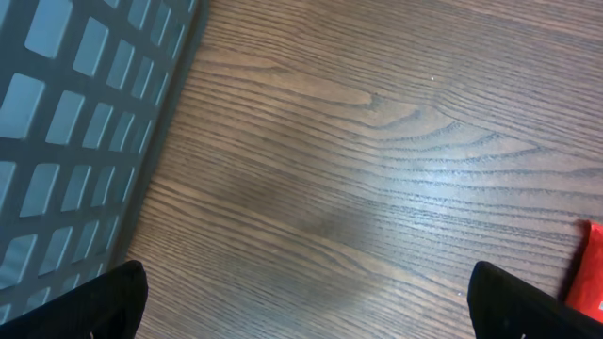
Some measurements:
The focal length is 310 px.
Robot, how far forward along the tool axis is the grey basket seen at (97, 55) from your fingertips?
8.5 centimetres

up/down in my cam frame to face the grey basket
up

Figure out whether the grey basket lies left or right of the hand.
left

